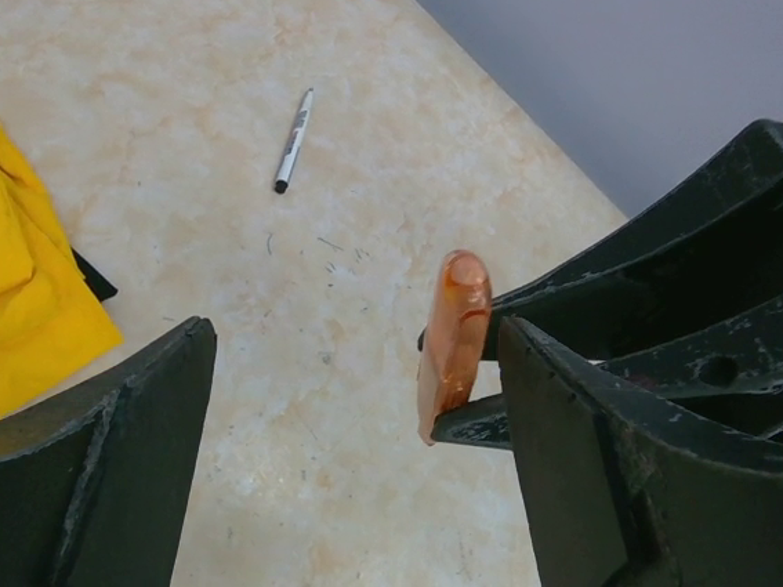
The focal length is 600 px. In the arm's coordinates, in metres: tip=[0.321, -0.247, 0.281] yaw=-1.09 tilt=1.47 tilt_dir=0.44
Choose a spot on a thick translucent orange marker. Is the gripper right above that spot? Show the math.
Thick translucent orange marker: at (460, 311)
Where the gripper would land: (178, 520)
Gap right in the image ≈ 0.022 m
Gap up in the image ≈ 0.003 m
Image right, in the arm's axes = (cos(yaw), sin(yaw)) = (cos(-1.09), sin(-1.09)) = (0.462, -0.887)
Image up, in the arm's axes = (-sin(yaw), cos(yaw)) = (0.887, 0.462)
Move = gap right * image right + gap up * image up = 0.022 * (0.462, -0.887) + 0.003 * (0.887, 0.462) = (0.013, -0.018) m
New position = tip + move = (0.321, -0.247) + (0.013, -0.018) = (0.334, -0.265) m
Distance to move = sqrt(0.013^2 + (-0.018)^2) = 0.022 m
Lined up (within 0.02 m)? 0.022 >= 0.02, so no
